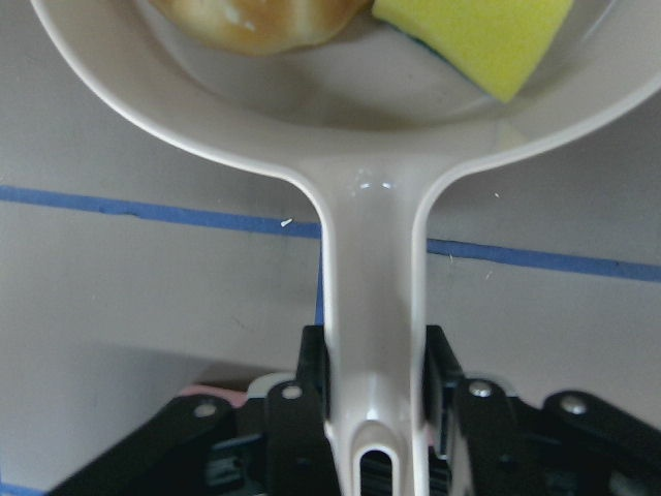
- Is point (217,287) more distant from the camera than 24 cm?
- yes
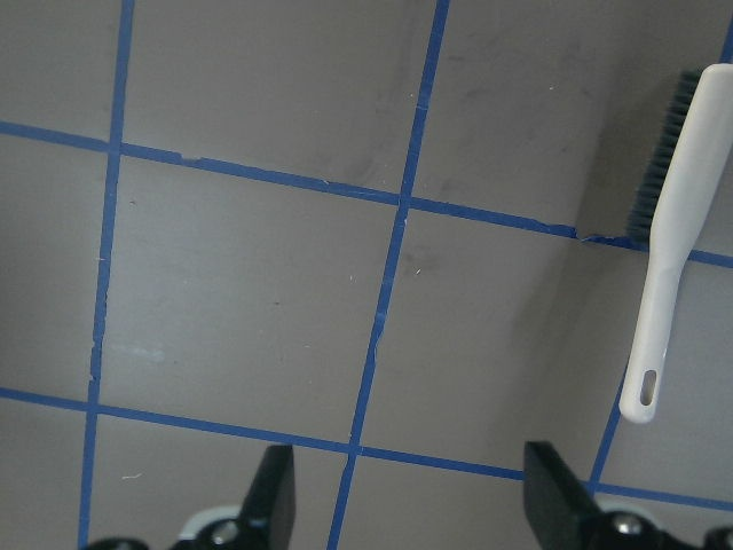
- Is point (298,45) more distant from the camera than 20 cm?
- yes
